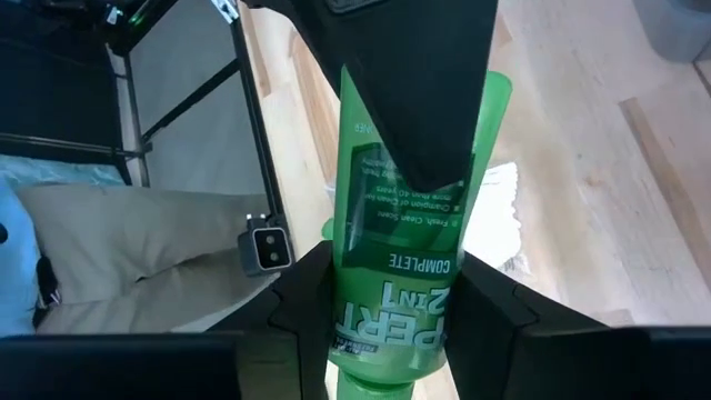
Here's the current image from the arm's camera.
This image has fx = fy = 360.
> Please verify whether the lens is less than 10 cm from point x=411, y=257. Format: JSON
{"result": true}
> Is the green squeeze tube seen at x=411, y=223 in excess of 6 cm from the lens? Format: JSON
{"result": true}
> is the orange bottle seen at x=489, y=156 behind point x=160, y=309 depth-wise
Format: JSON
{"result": null}
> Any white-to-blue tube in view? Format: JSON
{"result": false}
